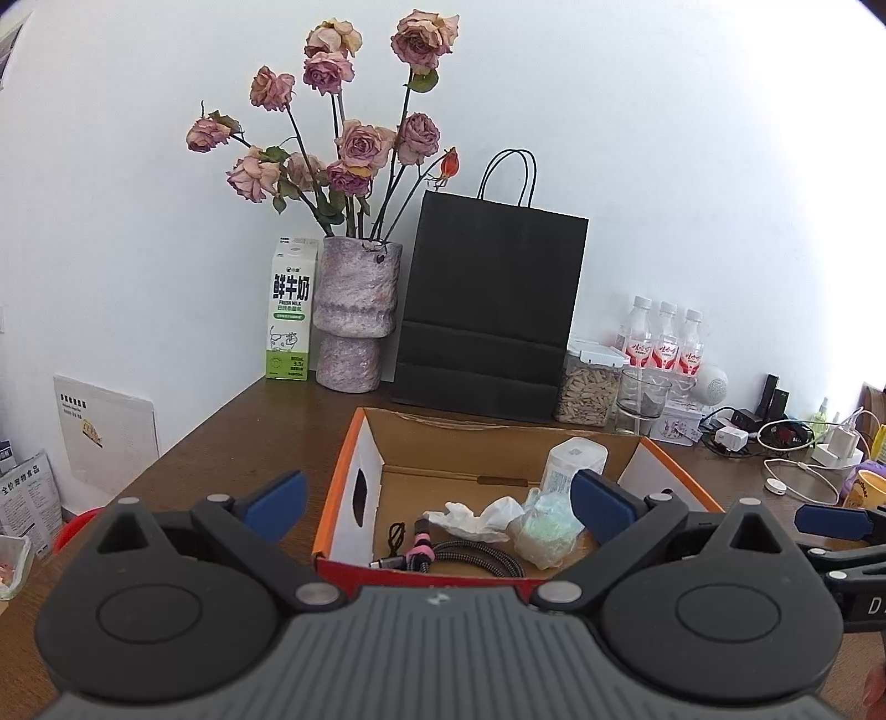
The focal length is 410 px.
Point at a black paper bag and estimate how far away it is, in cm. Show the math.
Pixel: (493, 276)
Edges: (471, 413), (506, 204)
Apparent size = sqrt((506 - 471)**2 + (413 - 204)**2) = 212 px
Actual size ~ 32.1 cm
Distance = focal length * actual size / apparent size = 410 * 32.1 / 212 = 62.1 cm
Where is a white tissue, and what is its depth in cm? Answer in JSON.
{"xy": [487, 528], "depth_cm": 30.7}
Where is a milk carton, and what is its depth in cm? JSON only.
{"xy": [293, 266], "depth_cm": 60.5}
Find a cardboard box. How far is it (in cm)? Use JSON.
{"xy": [401, 466], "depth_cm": 43.1}
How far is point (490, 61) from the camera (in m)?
0.587
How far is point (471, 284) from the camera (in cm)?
59.5
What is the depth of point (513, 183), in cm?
64.5
